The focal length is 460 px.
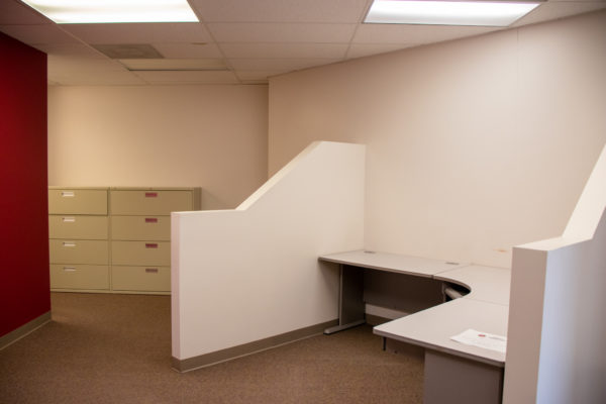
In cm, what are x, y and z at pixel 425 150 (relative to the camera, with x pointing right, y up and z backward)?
(99, 41, -374)

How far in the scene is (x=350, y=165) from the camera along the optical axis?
4039 millimetres

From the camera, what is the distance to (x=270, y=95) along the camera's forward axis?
16.3 feet

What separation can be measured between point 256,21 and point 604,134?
93.4 inches

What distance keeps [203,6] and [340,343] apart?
2618 millimetres

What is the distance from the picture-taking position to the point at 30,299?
3760 mm

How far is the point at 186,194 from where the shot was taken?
5.08 meters

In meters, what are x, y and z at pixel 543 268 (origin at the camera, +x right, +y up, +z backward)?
(0.77, -0.21, -1.47)

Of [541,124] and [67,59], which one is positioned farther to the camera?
[67,59]

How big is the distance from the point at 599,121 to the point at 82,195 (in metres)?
4.82

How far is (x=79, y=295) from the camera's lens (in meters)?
5.02

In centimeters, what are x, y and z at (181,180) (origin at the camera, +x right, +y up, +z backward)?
(-145, 26, -551)

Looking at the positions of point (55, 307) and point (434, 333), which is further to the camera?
point (55, 307)

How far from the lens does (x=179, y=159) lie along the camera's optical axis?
5.50 meters

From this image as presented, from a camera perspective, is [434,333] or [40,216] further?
[40,216]

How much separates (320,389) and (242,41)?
8.61ft

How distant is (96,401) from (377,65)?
3271 millimetres

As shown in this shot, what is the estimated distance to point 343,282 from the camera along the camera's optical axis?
397 cm

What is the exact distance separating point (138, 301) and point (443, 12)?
154 inches

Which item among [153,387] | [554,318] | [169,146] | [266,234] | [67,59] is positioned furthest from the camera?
[169,146]

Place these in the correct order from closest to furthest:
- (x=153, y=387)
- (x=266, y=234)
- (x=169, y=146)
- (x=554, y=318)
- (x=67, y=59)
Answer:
(x=554, y=318)
(x=153, y=387)
(x=266, y=234)
(x=67, y=59)
(x=169, y=146)

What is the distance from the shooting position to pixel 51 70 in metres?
4.69

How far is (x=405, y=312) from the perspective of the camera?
393 centimetres
